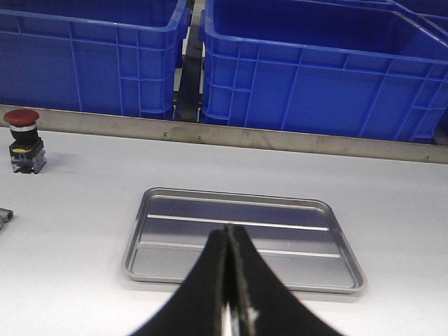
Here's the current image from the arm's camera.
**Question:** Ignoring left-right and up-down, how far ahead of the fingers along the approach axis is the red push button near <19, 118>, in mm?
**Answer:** 314 millimetres along the approach axis.

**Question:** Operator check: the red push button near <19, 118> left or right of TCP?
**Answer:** The red push button near <19, 118>? left.

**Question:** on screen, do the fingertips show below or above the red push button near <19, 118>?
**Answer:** In the shot, the fingertips are below the red push button near <19, 118>.

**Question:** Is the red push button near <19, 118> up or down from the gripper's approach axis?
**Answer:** The gripper should go down.

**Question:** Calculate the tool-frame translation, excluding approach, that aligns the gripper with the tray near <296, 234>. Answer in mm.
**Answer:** Move the gripper 81 millimetres right and 150 millimetres down.

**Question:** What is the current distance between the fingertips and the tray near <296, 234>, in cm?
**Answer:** Around 30.0 centimetres to the tray near <296, 234>.

